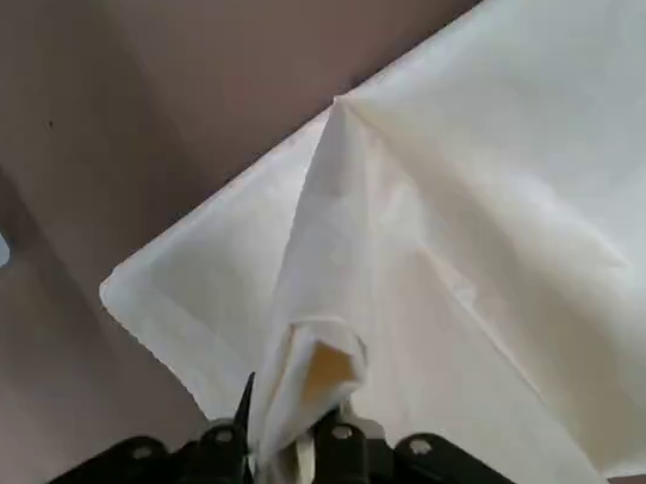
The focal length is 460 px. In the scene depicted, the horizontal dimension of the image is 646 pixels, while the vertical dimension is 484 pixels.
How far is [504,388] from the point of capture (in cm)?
24.8

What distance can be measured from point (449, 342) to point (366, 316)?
0.141 m

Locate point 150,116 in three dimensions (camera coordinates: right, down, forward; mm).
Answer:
(-109, -80, 289)

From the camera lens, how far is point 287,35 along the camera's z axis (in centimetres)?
24.6

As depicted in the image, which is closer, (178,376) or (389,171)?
(389,171)

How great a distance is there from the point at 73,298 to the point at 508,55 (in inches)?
13.56

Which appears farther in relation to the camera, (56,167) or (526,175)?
(56,167)

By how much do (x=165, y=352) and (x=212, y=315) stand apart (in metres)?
0.053

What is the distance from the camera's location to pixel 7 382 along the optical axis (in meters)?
0.418

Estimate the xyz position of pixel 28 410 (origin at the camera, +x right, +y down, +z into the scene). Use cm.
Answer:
(-26.9, 15.4, 42.0)

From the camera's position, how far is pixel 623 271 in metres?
0.224

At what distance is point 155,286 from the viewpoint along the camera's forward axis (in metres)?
0.307

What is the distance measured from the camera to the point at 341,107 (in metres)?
0.240

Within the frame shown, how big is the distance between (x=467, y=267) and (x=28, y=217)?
0.322m

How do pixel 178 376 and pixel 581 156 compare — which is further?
pixel 178 376

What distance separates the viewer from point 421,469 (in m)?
0.100

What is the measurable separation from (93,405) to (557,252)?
14.72 inches

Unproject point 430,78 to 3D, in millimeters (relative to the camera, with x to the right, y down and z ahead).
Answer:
(53, -80, 223)

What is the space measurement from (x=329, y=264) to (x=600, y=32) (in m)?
0.171

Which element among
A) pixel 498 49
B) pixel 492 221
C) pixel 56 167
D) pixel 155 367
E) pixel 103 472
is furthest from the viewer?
pixel 155 367

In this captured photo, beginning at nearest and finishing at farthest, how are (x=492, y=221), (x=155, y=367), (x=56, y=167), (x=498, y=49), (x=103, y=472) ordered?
(x=103, y=472) < (x=498, y=49) < (x=492, y=221) < (x=56, y=167) < (x=155, y=367)

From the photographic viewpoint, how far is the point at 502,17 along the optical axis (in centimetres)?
21.0

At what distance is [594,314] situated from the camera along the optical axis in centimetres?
23.3
